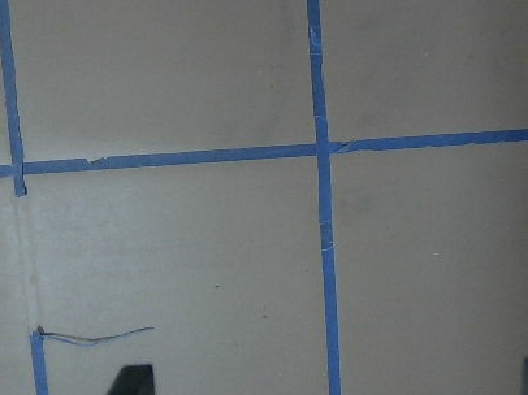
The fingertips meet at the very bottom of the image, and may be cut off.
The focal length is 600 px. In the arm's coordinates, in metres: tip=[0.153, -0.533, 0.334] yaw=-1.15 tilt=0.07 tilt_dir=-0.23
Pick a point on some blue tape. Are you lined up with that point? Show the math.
Blue tape: at (37, 346)
Spot straight below the gripper: (290, 209)
Gap right in the picture ~ -0.217 m
Gap up in the picture ~ -0.110 m
Picture right, in the arm's axes = (cos(yaw), sin(yaw)) = (cos(-1.15), sin(-1.15)) = (0.408, -0.913)
Picture up, in the arm's axes = (-sin(yaw), cos(yaw)) = (0.913, 0.408)
Move = gap right * picture right + gap up * picture up = -0.217 * (0.408, -0.913) + (-0.110) * (0.913, 0.408) = (-0.189, 0.153) m
Goal = tip + move = (0.153, -0.533) + (-0.189, 0.153) = (-0.036, -0.380) m
Distance to move = sqrt((-0.189)**2 + 0.153**2) = 0.243 m
Lined up (within 0.02 m)? 0.243 >= 0.02, so no
